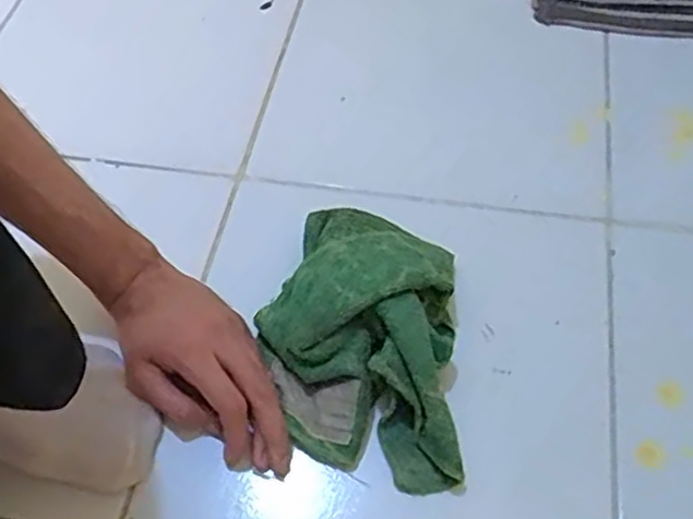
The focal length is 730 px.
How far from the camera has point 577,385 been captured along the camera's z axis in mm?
497

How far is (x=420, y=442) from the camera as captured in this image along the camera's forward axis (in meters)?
0.466

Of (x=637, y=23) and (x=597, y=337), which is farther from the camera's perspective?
(x=637, y=23)

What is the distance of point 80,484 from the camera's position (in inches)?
18.20

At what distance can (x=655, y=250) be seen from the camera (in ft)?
1.806

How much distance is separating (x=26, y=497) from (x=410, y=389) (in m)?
0.257

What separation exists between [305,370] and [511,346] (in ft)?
0.478

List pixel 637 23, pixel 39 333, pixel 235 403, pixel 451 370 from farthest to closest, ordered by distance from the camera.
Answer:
pixel 637 23 → pixel 451 370 → pixel 235 403 → pixel 39 333

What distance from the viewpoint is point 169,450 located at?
50.1cm

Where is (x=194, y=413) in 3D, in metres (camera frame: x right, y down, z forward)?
(-0.100, 0.101, 0.475)

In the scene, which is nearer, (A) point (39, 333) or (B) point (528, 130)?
(A) point (39, 333)

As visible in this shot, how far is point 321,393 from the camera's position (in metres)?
0.482

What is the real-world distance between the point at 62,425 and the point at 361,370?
0.650 ft

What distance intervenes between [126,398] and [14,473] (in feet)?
0.276

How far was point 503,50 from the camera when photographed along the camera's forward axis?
77.2 centimetres

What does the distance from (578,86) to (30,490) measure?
58.4cm

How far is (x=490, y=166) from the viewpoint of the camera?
29.54 inches

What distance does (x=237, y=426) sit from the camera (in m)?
0.456

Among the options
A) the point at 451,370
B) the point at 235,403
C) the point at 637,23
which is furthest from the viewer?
the point at 637,23

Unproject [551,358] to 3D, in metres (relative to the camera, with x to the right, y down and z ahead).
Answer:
(0.142, 0.068, 0.510)

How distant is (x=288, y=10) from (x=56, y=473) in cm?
49.8

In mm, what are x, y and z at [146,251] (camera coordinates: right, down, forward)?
(-143, -6, 516)

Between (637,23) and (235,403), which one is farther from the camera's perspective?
(637,23)
